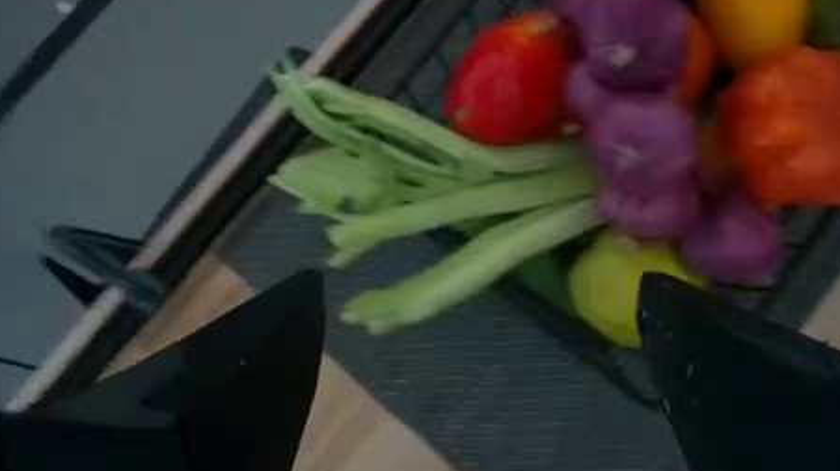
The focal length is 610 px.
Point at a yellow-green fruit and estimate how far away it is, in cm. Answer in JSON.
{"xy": [609, 269], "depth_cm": 33.2}
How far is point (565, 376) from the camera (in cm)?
41.1
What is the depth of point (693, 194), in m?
0.298
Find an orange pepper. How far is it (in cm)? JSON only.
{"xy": [809, 121], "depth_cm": 26.3}
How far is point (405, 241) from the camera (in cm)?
43.9
